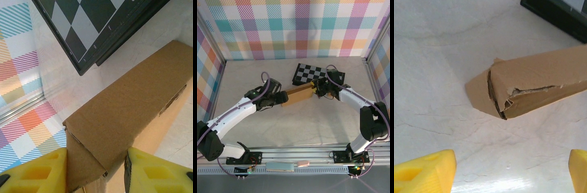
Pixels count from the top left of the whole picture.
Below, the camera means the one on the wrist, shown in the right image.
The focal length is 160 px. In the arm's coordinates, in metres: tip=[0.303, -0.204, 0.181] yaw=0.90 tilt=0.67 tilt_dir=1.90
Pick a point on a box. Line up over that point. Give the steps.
Box: at (558, 76)
Where the gripper would land: (469, 131)
Error right in the image ≈ 0.039 m
Error up in the image ≈ 0.052 m
Image right, in the arm's axes = (cos(yaw), sin(yaw)) = (cos(0.90), sin(0.90)) = (0.622, 0.783)
Image up, in the arm's axes = (-sin(yaw), cos(yaw)) = (-0.783, 0.622)
Move = error right × image right + error up × image up = 0.039 × (0.622, 0.783) + 0.052 × (-0.783, 0.622) = (-0.016, 0.063) m
Target = tip + move = (0.303, -0.204) + (-0.016, 0.063) = (0.287, -0.141) m
Length of the move = √((-0.016)² + 0.063²) = 0.065 m
Lined up to begin with (within 0.02 m)? 0.065 ≥ 0.02, so no
